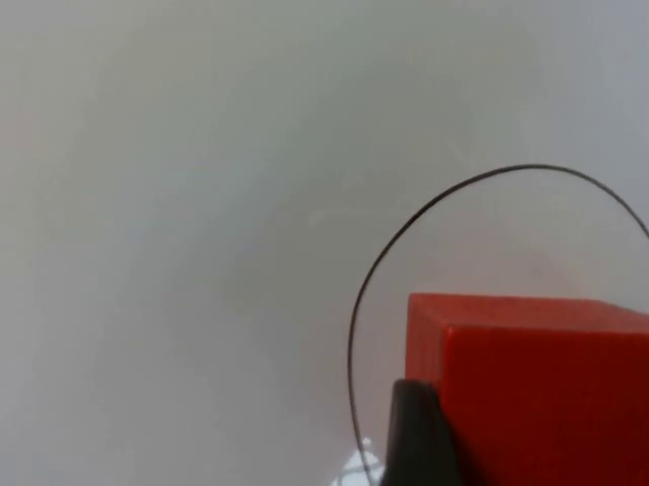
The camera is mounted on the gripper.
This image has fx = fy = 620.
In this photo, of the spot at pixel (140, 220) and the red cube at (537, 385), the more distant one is the spot at pixel (140, 220).
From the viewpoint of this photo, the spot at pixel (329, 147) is 16 cm away.
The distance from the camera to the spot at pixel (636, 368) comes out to 10 cm.
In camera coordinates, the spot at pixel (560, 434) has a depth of 10 cm.
